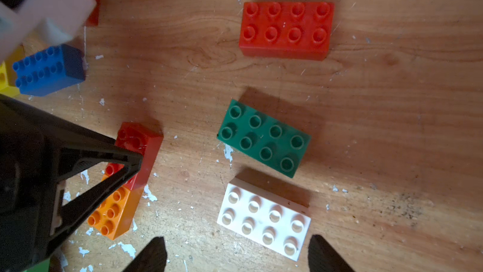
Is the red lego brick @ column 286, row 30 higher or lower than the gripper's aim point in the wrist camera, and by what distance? 8cm up
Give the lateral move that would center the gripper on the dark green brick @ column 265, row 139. 2cm right
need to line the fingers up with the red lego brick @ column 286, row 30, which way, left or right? Right
